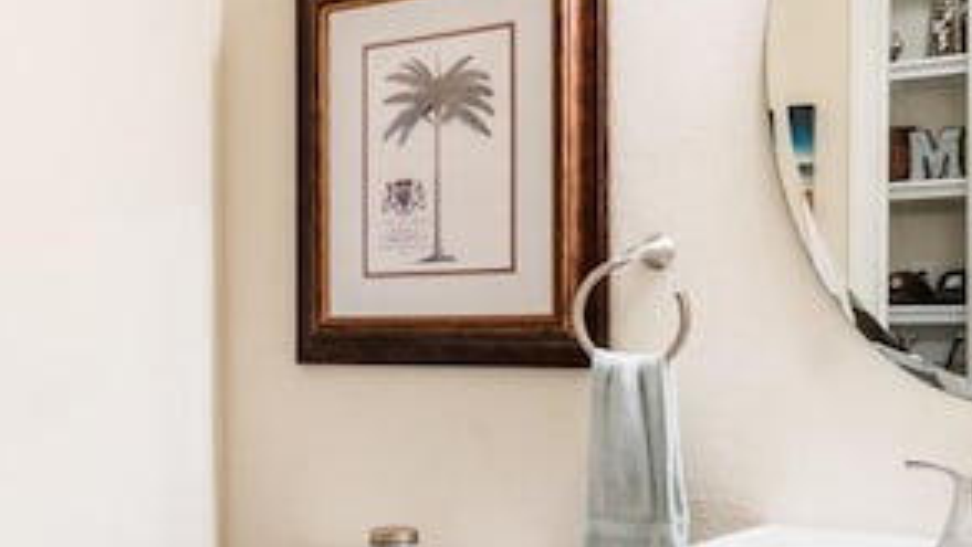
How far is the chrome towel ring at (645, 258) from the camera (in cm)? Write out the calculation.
Edge pixels: (660, 235), (660, 363)
Actual size ≈ 18.2 cm
Apparent size = 363 - 235 = 128 px
Focal length ≈ 1290 px
Distance from the camera = focal length · actual size / apparent size = 1290 · 18.2 / 128 = 183.4 cm
